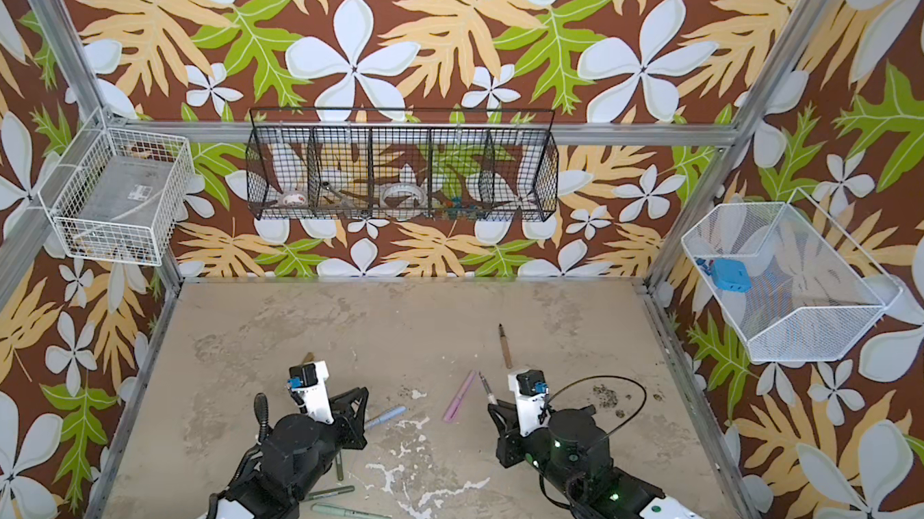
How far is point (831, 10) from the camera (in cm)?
76.9
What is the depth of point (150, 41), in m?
0.835
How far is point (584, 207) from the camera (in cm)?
109.7
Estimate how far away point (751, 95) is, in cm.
89.6
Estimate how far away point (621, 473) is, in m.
0.646
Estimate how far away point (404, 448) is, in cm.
95.1
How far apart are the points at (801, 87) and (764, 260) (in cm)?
28.5
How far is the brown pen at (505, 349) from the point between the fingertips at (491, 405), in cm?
29.8
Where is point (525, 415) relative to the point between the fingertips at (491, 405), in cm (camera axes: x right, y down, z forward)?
2.8, -0.1, -10.7
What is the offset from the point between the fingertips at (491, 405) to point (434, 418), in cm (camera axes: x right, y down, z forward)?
-7.8, 5.0, 16.5
